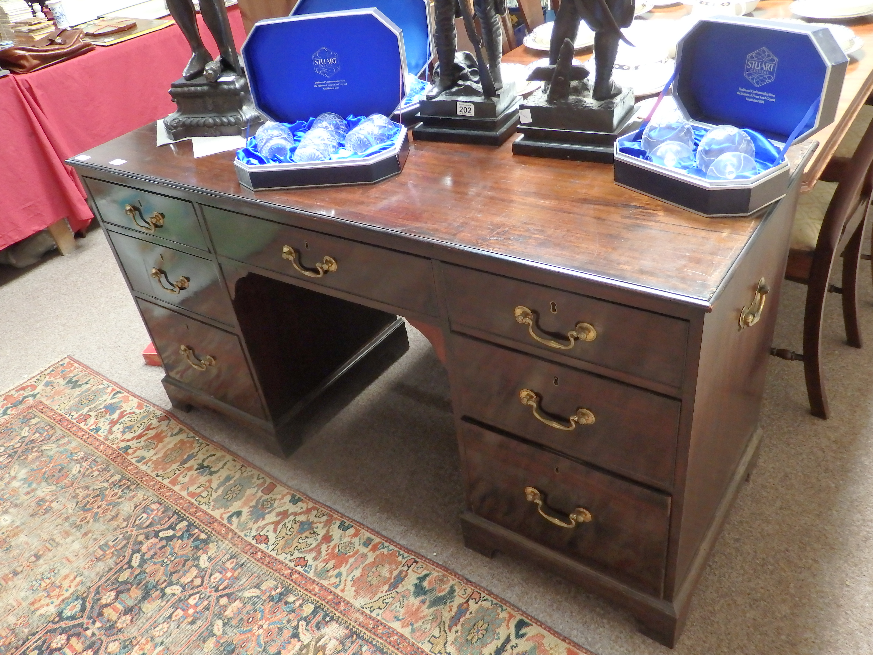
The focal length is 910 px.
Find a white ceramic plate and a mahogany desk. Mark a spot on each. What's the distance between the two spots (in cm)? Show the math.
White ceramic plate: pixel (835, 30), depth: about 255.0 cm
Mahogany desk: pixel (509, 324), depth: about 182.0 cm
Gap across the image: about 126.9 cm
Depth gap = 255.0 - 182.0 = 73.0 cm
Distance = sqrt(gap across the image^2 + depth gap^2) = sqrt(126.9^2 + 73.0^2) = 146.4 cm
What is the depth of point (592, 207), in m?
1.828
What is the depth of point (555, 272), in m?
1.667
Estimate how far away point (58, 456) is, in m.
2.844
